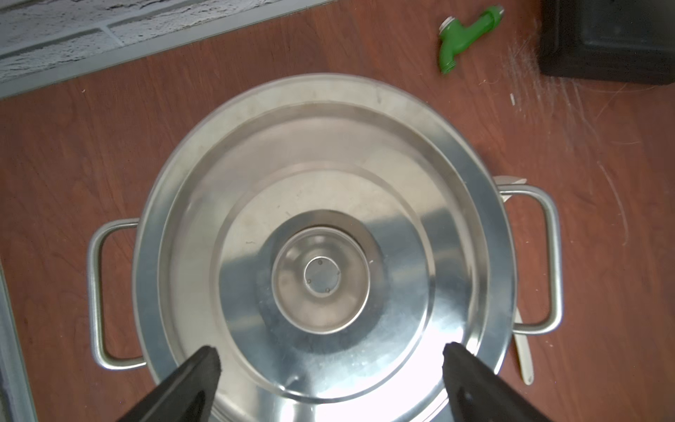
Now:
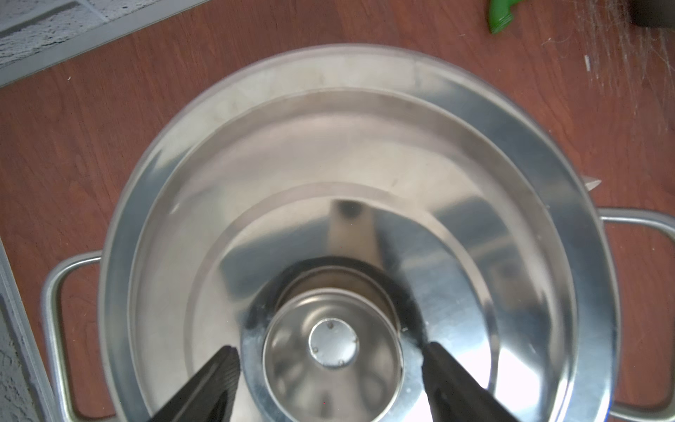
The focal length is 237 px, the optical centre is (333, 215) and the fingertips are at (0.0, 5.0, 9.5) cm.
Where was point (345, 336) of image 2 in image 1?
[330, 270]
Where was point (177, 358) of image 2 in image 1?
[202, 290]
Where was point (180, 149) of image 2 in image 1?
[211, 138]
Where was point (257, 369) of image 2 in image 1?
[267, 294]
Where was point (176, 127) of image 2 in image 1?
[208, 124]
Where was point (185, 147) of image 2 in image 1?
[214, 137]
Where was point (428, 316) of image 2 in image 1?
[388, 251]
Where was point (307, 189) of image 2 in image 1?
[306, 165]
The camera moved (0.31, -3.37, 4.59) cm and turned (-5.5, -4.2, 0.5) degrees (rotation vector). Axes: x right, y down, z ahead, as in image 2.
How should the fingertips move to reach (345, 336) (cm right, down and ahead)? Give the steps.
In image 1: (330, 270)
Lens distortion: small
With the camera's turn undone = (330, 270) rotated by (5.5, 4.2, -0.5) degrees = (348, 246)
Parallax in y = 246 − 336 = -90 px
Pixels from centre = 246 − 215 = 31 px
Depth = (focal length × move down − pixels from centre × move ahead) / parallax = (237 × (-3.37) − 31 × 4.59) / (-90) = (-798.69 − 142.29) / (-90) = -940.98 / (-90) = 10.5 cm
Right of the camera ≈ 0.5 cm
Down from the camera ≈ 5.0 cm
From the fingertips = (right, down, depth) − fingertips = (0.5, 5.0, 10.5) − (0.0, 5.0, 9.5) = (0.5, 0.0, 1.0) cm
If I closed now, would that point be between the fingertips? maybe
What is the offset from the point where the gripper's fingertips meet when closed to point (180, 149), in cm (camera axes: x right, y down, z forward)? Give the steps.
In image 1: (211, 138)
Lens distortion: small
With the camera's turn undone = (211, 138) rotated by (5.5, 4.2, -0.5) degrees = (228, 116)
Parallax in x = 228 − 180 = 48 px
Pixels from centre = 228 − 333 = -105 px
Depth = (focal length × move right − pixels from centre × move ahead) / parallax = (237 × 0.31 − (-105) × 4.59) / 48 = (73.47 − (-481.95)) / 48 = 555.42 / 48 = 11.6 cm
Right of the camera = (x − centre x) × depth / focal length = (180 − 333) × 11.6 / 237 = -7.5 cm
Down from the camera = (y − centre y) × depth / focal length = (149 − 215) × 11.6 / 237 = -3.2 cm
From the fingertips = (right, down, depth) − fingertips = (-7.5, -3.2, 11.6) − (0.0, 5.0, 9.5) = (-7.5, -8.2, 2.1) cm
If I closed now, would that point be between the fingertips? no
